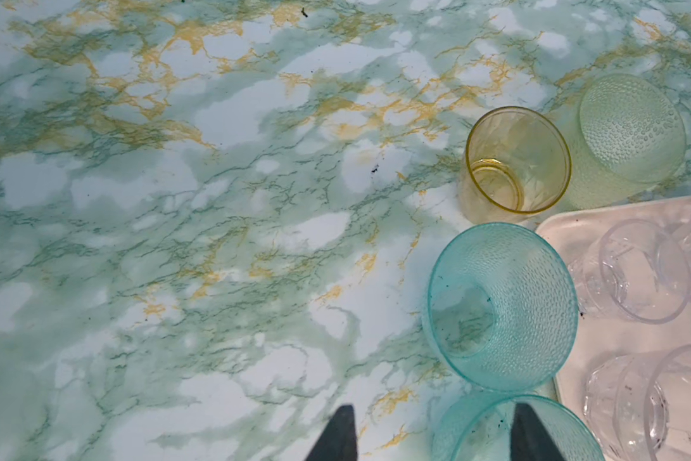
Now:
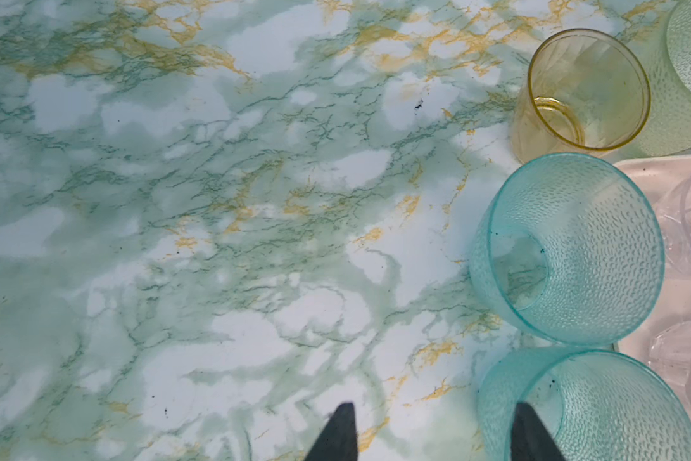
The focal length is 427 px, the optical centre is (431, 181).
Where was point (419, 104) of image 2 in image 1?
[375, 169]
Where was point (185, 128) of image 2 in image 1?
[154, 199]
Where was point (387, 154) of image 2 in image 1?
[346, 216]
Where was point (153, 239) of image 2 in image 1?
[122, 308]
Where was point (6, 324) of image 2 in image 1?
out of view
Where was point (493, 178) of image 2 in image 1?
[443, 234]
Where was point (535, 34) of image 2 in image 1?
[478, 101]
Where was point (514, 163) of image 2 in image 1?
[462, 220]
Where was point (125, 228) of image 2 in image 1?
[93, 299]
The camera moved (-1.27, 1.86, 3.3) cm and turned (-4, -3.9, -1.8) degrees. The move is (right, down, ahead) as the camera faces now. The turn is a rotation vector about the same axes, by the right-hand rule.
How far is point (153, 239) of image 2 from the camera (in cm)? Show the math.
In image 1: (122, 308)
Lens distortion: small, but non-square pixels can throw off triangulation
Depth by eye ≈ 27.8 cm
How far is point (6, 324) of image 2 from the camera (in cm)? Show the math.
In image 1: out of view, so can't triangulate
Depth by eye ≈ 25.7 cm
